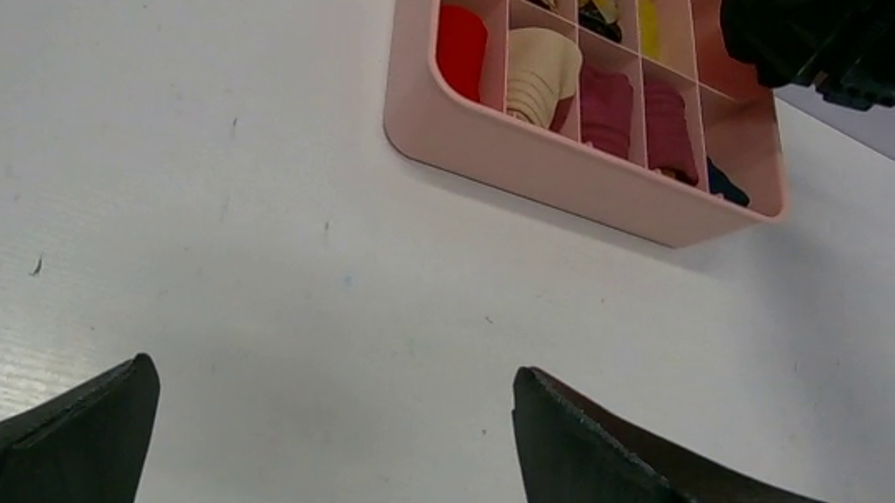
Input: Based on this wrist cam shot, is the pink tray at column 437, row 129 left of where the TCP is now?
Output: Nope
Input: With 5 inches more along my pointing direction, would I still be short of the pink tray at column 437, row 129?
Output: Yep
